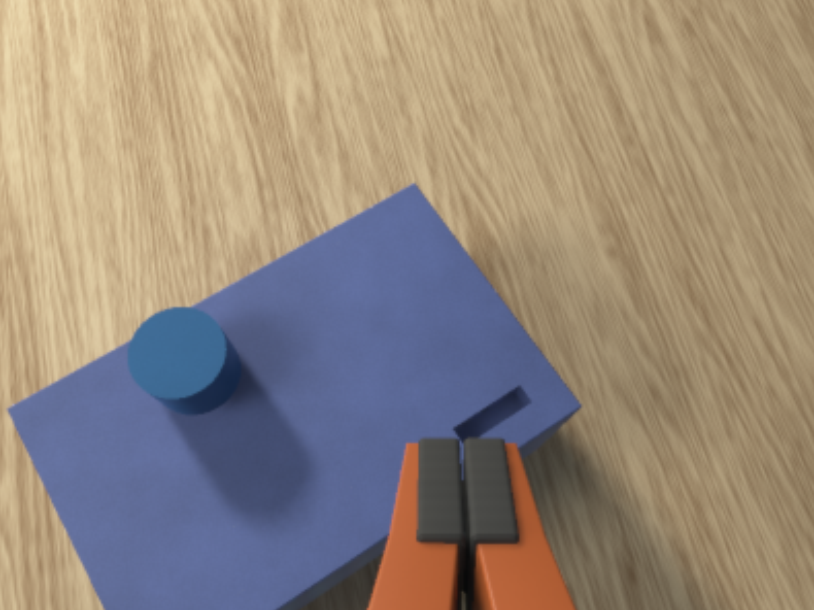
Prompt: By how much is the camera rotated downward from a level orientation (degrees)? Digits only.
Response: 67

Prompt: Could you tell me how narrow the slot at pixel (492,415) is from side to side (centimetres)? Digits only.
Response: 0.7

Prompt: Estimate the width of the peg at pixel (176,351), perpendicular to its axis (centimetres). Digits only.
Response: 2.7

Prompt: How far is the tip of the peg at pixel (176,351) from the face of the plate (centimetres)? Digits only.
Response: 1.9

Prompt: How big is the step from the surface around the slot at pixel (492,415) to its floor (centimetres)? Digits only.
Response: 0.9

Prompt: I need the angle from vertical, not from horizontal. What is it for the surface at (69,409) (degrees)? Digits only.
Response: 90

